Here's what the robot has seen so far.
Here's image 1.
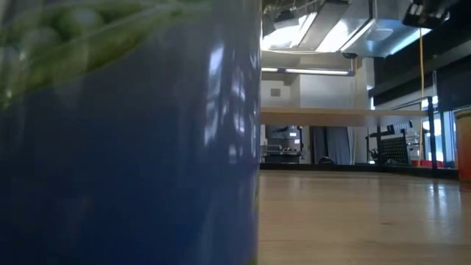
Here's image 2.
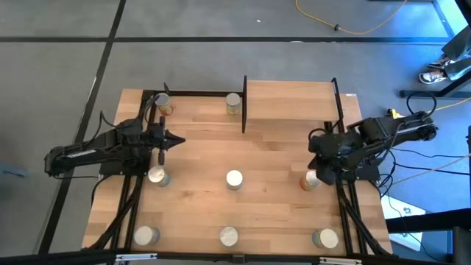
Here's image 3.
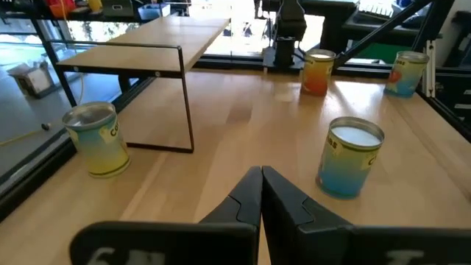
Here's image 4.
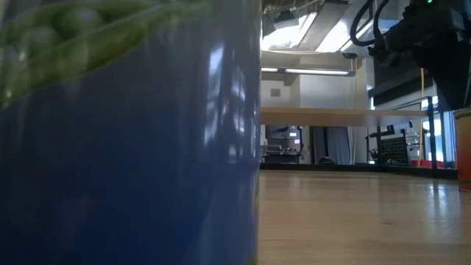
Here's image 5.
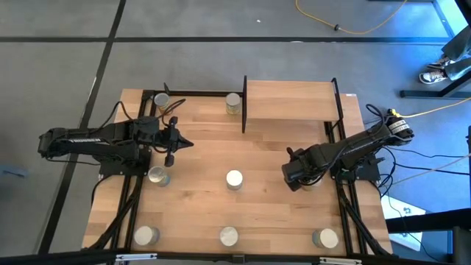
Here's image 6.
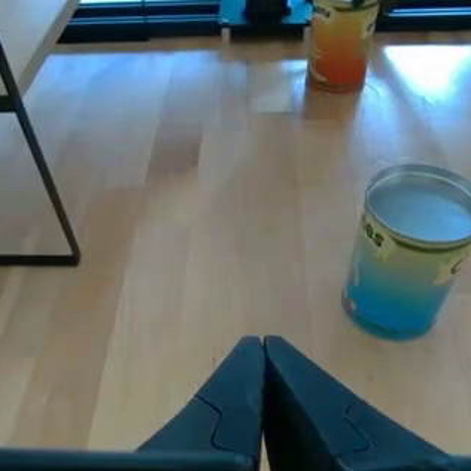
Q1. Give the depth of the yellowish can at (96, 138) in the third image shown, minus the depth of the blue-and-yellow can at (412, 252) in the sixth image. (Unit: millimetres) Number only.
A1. 60

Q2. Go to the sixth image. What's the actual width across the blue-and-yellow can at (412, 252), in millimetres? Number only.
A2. 63

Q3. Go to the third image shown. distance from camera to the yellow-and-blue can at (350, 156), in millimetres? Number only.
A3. 292

